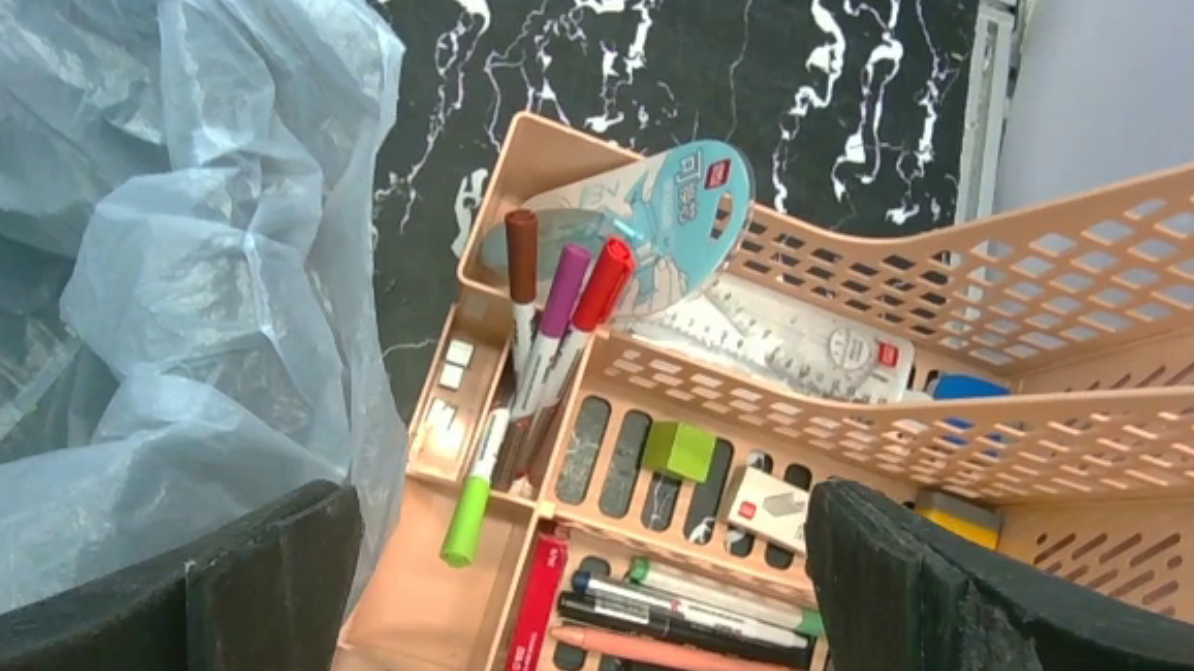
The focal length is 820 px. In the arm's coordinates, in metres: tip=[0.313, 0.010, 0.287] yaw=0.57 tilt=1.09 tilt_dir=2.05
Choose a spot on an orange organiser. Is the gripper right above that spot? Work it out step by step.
Orange organiser: pixel (1106, 300)
Where the gripper would land: (487, 526)
Gap right in the picture ≈ 0.269 m
Gap up in the picture ≈ 0.097 m
Picture right, in the arm's axes = (cos(yaw), sin(yaw)) = (cos(0.57), sin(0.57)) = (0.842, 0.540)
Picture up, in the arm's axes = (-sin(yaw), cos(yaw)) = (-0.540, 0.842)
Move = gap right × picture right + gap up × picture up = 0.269 × (0.842, 0.540) + 0.097 × (-0.540, 0.842) = (0.174, 0.227) m
Target = tip + move = (0.313, 0.010) + (0.174, 0.227) = (0.487, 0.237) m
Distance to move = √(0.174² + 0.227²) = 0.286 m
Lined up (within 0.02 m)? 0.286 ≥ 0.02, so no
